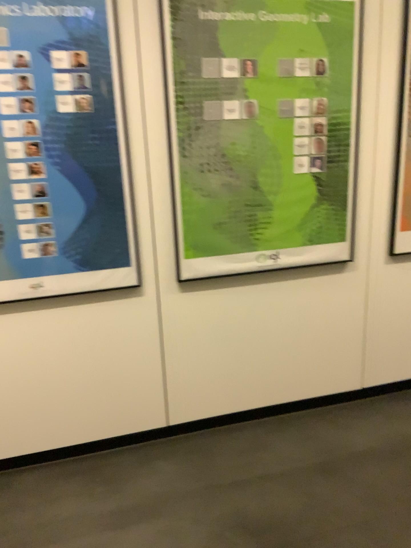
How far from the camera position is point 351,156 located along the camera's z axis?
7.34ft

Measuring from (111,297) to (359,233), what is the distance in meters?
1.30

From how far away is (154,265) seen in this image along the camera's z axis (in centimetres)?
213

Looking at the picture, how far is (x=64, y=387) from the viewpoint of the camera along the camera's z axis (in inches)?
84.8

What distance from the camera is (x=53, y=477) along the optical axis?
2.12 meters

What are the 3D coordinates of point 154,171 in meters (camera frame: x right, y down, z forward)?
(-0.22, -0.43, 2.02)

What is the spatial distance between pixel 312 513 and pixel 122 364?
1.05 metres

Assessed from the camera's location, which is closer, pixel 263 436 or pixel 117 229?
pixel 117 229

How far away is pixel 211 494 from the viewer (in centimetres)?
197

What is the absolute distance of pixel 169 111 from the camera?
1.96 meters

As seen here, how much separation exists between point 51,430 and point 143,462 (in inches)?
18.4

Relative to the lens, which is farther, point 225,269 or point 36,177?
point 225,269

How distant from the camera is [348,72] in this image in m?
2.12

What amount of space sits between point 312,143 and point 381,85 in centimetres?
45

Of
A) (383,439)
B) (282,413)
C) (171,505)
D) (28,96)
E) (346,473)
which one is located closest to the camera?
(28,96)

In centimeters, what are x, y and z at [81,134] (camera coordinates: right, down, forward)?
(-50, -54, 187)

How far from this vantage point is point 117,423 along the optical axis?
2.28m

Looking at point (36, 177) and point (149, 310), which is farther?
point (149, 310)

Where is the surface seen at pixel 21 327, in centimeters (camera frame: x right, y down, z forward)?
(-81, 26, 203)

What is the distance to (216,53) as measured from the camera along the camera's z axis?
76.3 inches

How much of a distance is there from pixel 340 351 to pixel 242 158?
3.97 feet

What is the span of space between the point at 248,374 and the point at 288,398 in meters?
0.30

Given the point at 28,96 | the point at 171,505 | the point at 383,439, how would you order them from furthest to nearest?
the point at 383,439 > the point at 171,505 > the point at 28,96
